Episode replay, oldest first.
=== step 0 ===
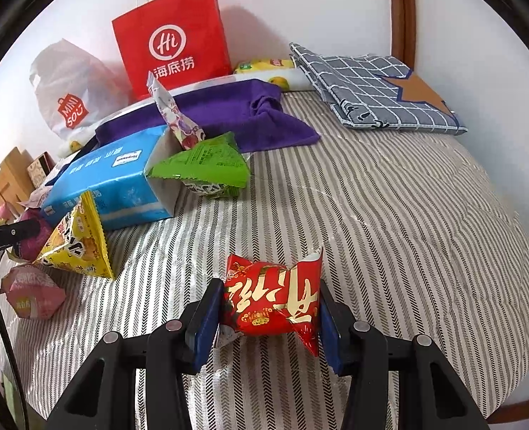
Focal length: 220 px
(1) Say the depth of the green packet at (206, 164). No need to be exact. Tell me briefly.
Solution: Somewhere near 14 centimeters.
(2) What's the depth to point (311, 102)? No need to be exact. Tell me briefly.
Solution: 33 centimeters.
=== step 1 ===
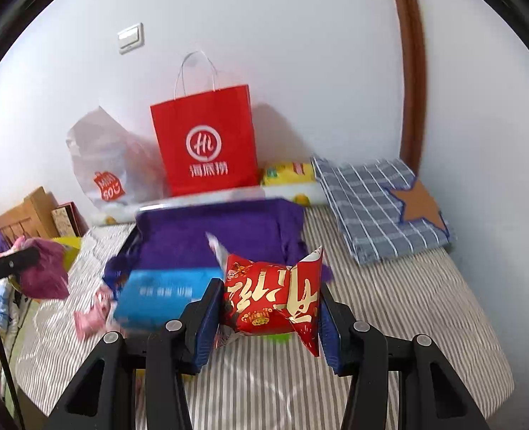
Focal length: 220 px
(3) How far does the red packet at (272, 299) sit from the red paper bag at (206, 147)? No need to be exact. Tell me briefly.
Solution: It comes to 44 centimeters.
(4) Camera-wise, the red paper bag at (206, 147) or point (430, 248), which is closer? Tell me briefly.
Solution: Point (430, 248).
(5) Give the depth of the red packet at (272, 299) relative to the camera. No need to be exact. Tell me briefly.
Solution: The camera is 9 centimeters from the red packet at (272, 299).
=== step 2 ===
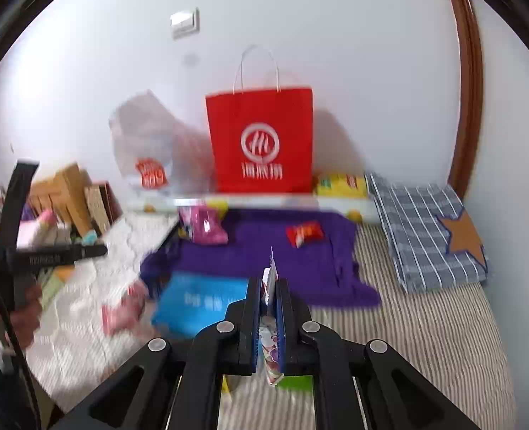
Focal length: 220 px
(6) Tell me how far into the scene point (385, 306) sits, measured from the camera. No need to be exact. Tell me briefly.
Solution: Depth: 27 centimeters.
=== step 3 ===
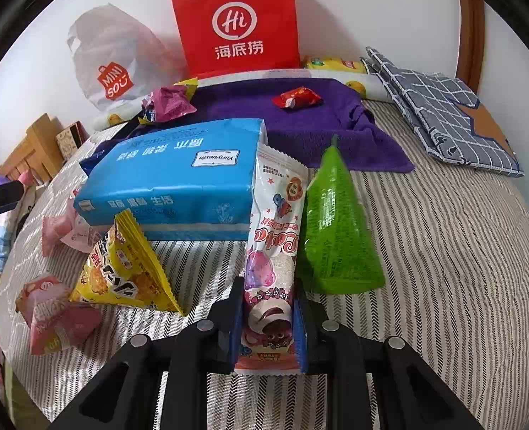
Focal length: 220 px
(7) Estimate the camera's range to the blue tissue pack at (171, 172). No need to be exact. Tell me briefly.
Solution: Estimated at 12 centimeters.
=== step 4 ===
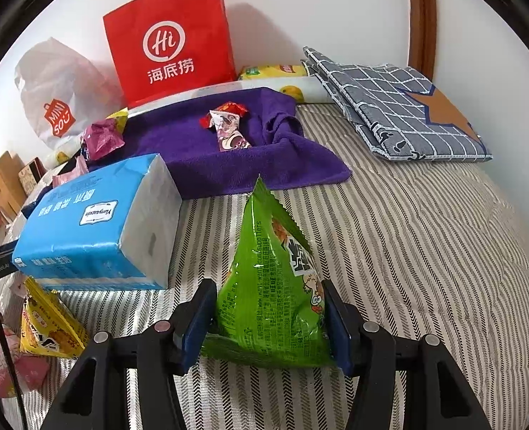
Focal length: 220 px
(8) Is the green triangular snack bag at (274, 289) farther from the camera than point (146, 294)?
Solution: no
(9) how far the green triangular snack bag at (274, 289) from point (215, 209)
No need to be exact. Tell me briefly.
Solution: My estimate is 11 centimeters.
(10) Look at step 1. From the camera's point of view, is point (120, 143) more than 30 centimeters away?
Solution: yes
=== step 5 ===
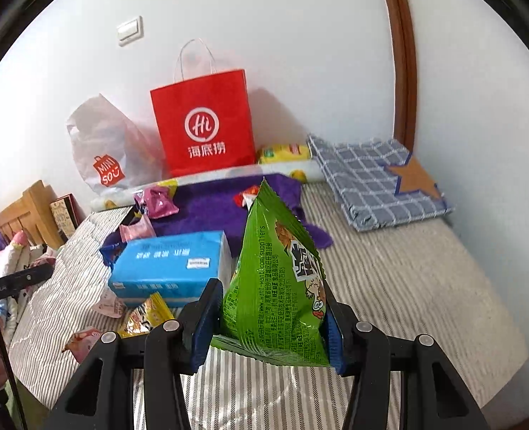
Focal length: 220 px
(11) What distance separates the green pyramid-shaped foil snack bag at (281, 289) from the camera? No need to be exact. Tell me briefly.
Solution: Maybe 8 centimeters.
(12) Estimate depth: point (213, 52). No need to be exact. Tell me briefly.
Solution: Point (213, 52) sits about 47 centimeters away.
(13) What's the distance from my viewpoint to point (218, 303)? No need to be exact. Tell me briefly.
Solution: Around 10 centimeters.
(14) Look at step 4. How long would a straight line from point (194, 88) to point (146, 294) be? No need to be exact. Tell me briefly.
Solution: That's roughly 36 centimeters.
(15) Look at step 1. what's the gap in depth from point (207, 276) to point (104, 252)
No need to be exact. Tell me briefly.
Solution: 15 centimeters, approximately.
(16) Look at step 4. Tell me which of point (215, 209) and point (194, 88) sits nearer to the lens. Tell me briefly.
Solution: Looks like point (215, 209).
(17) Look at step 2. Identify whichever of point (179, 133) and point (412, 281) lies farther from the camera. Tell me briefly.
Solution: Point (179, 133) is further away.
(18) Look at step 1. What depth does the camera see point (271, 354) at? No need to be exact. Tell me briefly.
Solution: It's about 22 centimeters away.
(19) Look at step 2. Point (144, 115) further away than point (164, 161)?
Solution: no
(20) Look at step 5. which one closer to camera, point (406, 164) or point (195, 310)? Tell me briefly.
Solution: It looks like point (195, 310) is nearer.
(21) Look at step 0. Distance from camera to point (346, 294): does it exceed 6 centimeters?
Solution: yes
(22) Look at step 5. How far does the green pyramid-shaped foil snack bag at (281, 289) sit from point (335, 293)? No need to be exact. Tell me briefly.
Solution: That's roughly 20 centimeters.
